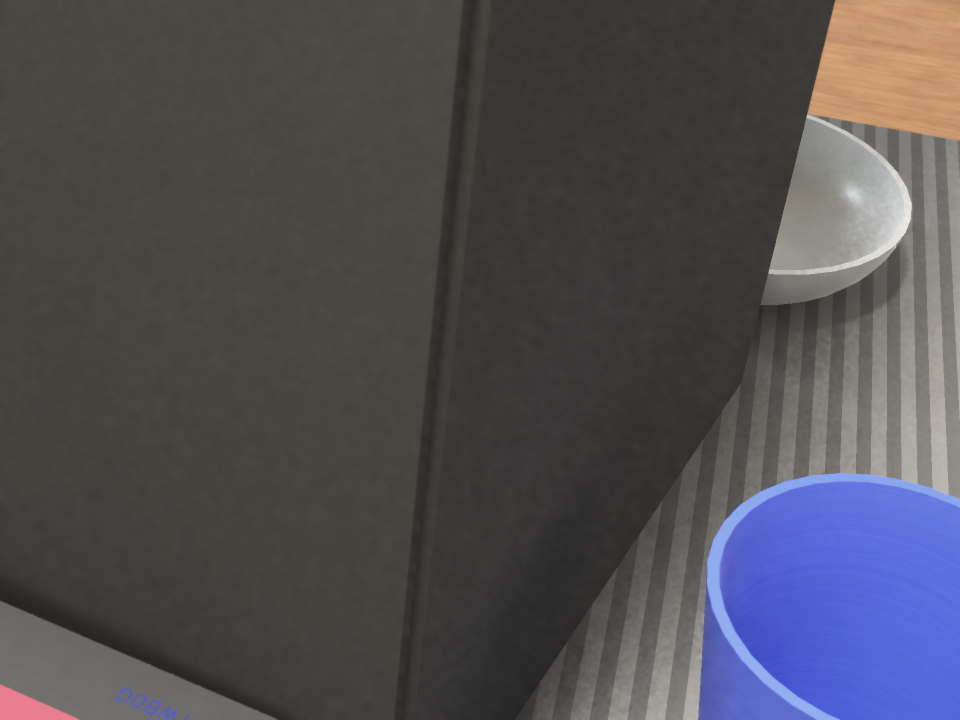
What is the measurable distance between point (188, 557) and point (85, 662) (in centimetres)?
4.6

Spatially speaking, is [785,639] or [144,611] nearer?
[144,611]

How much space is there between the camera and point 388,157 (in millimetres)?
307

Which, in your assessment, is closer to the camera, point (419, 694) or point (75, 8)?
point (75, 8)

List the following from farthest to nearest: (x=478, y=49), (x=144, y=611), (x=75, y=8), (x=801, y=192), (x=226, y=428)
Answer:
(x=801, y=192), (x=144, y=611), (x=226, y=428), (x=75, y=8), (x=478, y=49)

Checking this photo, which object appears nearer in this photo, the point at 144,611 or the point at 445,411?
the point at 445,411

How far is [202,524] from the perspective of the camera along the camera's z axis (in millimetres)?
391

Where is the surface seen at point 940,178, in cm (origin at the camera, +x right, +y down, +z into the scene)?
(20.9, -8.3, 76.4)

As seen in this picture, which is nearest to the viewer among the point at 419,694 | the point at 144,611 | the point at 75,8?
the point at 75,8

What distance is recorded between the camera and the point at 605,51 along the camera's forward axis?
347 mm

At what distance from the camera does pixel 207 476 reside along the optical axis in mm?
381

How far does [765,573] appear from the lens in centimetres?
44.4

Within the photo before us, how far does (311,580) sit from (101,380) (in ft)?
0.216

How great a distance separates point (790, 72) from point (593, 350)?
14.1 cm

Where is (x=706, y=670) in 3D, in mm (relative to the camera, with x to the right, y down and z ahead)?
(56, 76, 413)

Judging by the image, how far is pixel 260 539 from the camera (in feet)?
1.260

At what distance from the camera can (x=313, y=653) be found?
1.303ft

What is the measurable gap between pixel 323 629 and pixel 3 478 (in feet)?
0.308

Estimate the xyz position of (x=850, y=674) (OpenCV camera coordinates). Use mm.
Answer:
(103, 88, 469)

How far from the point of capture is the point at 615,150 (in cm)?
37.9

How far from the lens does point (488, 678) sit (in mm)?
448

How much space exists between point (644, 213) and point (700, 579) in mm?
170

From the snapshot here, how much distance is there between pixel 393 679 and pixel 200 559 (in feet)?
0.179
